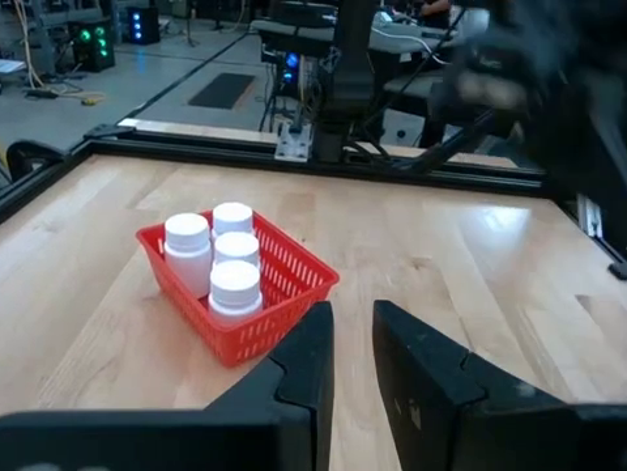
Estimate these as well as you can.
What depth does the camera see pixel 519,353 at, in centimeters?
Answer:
36.9 cm
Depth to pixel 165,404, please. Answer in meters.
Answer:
0.294 m
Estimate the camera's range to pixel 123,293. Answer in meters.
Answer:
0.388 m
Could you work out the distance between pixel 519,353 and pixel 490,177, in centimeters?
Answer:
38.4 cm
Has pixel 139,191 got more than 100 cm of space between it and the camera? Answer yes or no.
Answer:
No
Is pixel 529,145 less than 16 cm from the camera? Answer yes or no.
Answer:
No
